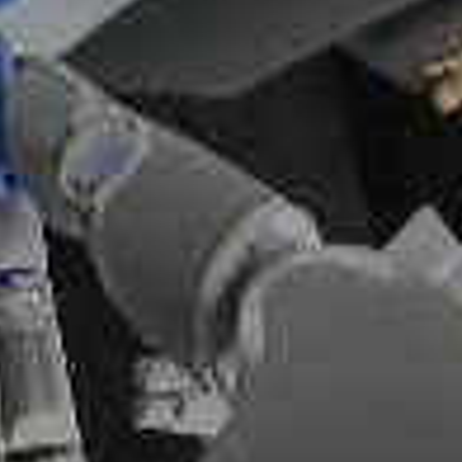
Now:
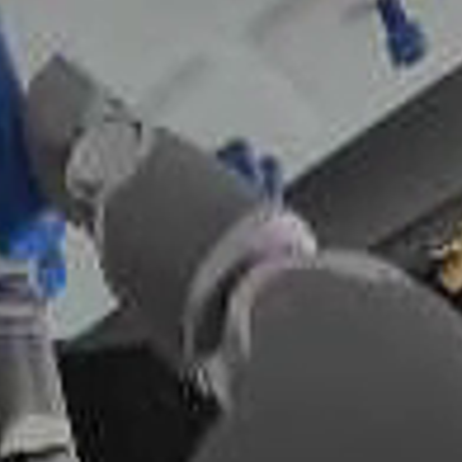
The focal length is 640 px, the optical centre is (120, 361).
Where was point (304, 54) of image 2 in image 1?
out of view
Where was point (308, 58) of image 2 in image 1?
out of view
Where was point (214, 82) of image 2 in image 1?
out of view
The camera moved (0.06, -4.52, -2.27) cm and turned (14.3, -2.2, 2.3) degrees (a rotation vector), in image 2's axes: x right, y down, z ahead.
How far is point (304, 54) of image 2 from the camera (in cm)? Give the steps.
In image 1: out of view, so can't triangulate
Estimated depth ≈ 20.9 cm
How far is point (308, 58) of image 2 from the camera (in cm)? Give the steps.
In image 1: out of view, so can't triangulate
Estimated depth ≈ 21.4 cm
